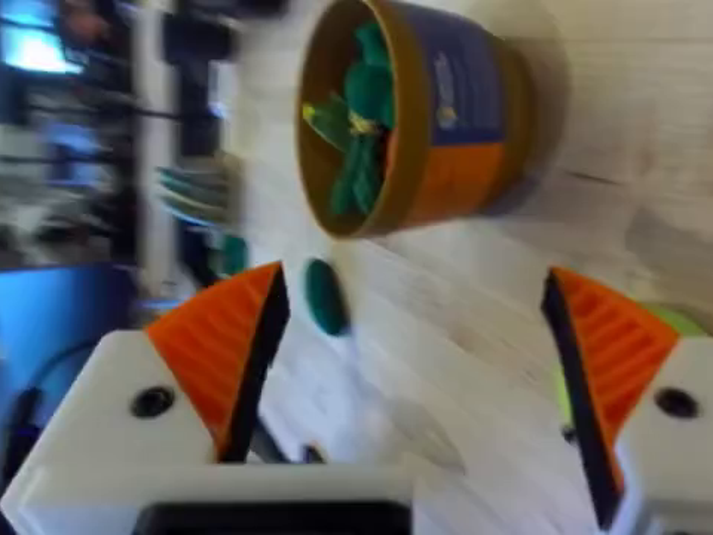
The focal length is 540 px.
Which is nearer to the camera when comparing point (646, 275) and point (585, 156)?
point (646, 275)

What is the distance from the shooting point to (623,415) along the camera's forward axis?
102 millimetres

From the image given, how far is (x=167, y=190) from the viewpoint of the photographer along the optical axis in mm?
976

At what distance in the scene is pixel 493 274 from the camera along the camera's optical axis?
1.187 feet

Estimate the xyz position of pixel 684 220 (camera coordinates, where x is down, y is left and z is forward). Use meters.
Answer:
(-0.022, -0.151, 0.239)

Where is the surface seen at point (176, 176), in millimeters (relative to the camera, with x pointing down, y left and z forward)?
(-158, 309, 967)

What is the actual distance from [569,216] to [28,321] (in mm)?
1768

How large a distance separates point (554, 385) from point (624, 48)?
19.1 cm

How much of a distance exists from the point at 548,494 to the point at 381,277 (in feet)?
0.779

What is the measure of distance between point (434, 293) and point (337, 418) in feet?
0.821

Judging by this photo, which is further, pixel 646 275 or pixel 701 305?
pixel 646 275

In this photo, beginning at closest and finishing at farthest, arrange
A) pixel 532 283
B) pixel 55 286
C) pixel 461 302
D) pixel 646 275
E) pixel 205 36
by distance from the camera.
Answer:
pixel 646 275, pixel 532 283, pixel 461 302, pixel 205 36, pixel 55 286

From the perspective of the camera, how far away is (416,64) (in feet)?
0.857

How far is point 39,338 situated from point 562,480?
1.747 metres

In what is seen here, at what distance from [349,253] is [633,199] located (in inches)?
13.06

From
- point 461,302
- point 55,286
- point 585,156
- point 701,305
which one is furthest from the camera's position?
point 55,286

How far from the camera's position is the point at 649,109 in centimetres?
24.9

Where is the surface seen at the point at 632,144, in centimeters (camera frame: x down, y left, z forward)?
(-6.1, -13.7, 25.9)

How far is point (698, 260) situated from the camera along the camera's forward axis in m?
0.234

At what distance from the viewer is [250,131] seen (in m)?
0.848

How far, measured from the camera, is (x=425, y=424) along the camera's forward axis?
0.450 m

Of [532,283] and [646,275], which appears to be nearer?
[646,275]

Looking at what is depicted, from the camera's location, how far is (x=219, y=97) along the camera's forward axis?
0.999 metres
